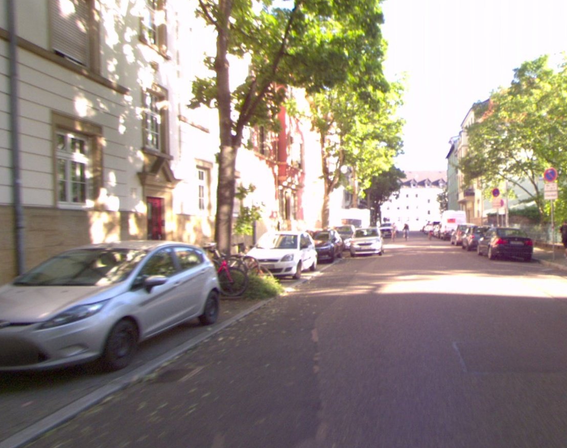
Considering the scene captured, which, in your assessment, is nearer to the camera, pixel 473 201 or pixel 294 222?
pixel 294 222

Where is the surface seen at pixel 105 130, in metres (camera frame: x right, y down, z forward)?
(-3.89, -2.20, 12.68)

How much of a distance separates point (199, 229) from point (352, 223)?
66.9 feet

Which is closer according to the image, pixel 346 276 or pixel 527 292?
pixel 527 292

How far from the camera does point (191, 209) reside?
1682cm

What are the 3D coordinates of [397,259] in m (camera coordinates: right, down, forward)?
(5.23, 1.63, 20.48)

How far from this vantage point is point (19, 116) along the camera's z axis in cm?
1032

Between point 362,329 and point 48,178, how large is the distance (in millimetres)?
7129

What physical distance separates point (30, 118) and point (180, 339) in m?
5.44

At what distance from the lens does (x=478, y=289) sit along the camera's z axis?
34.5 ft

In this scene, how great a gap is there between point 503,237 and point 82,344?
616 inches

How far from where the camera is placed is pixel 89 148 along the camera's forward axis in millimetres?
12328

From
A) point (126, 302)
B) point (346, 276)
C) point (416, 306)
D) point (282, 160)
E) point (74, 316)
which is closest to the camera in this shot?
point (74, 316)

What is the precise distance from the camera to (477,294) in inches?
391

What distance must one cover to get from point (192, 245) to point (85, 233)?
507 cm

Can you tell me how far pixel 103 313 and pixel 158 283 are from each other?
1638mm

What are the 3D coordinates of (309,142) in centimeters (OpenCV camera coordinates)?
(230, -605, 3545)

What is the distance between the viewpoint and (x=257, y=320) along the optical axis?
9.38 m

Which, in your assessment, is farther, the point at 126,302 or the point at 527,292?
the point at 527,292

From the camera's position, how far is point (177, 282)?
756 centimetres

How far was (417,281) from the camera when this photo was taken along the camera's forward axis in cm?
1276

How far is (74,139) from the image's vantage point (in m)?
12.0

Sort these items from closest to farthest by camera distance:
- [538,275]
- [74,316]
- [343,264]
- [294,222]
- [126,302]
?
[74,316] → [126,302] → [538,275] → [343,264] → [294,222]
